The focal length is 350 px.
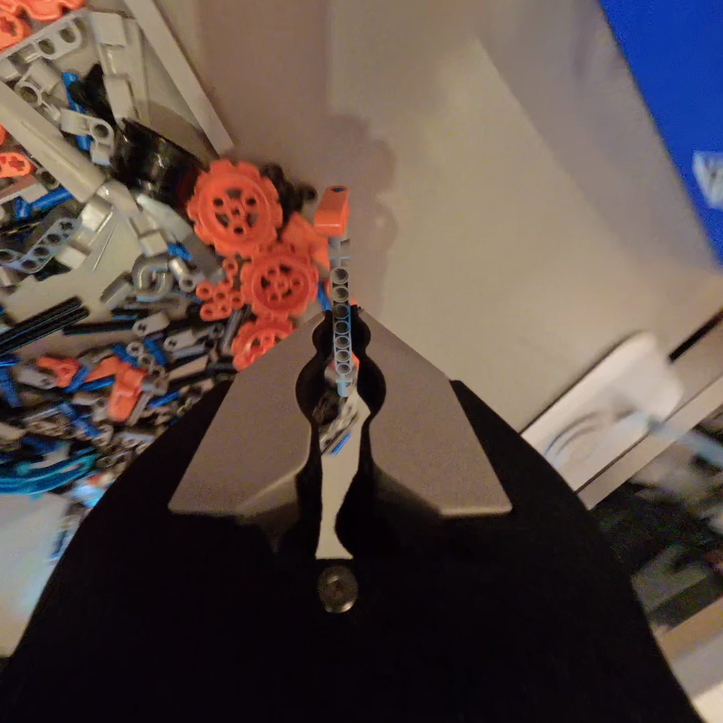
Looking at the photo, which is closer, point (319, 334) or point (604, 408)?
point (319, 334)

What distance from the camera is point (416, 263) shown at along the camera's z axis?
208 millimetres

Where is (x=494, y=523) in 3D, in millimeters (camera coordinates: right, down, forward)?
(23, 29, 65)

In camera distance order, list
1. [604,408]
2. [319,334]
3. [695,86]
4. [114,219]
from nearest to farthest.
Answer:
[319,334], [114,219], [695,86], [604,408]

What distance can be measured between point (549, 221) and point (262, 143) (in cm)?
17.8

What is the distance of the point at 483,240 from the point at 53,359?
24.2 centimetres

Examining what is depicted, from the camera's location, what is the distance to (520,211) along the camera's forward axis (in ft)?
0.70

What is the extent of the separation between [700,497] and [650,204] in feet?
11.69

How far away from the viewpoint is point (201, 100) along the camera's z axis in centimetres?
12.8

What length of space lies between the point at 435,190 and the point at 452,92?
0.141 feet

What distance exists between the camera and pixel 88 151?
127 millimetres

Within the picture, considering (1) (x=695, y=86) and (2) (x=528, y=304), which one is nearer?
(1) (x=695, y=86)

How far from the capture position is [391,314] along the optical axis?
22.1 centimetres

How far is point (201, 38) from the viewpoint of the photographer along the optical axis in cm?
12.4

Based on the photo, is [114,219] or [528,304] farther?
[528,304]

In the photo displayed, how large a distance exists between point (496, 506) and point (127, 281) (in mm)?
176

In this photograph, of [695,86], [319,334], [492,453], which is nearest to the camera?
[492,453]

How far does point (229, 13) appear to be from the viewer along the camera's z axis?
0.12 m

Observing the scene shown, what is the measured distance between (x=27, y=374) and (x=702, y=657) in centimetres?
41.6

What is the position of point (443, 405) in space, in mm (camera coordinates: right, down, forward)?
(20, 11, 89)

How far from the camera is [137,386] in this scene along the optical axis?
0.18 metres

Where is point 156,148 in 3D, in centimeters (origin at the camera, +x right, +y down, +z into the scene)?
(-7.2, -7.5, 11.5)

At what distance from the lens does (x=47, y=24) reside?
0.11 meters
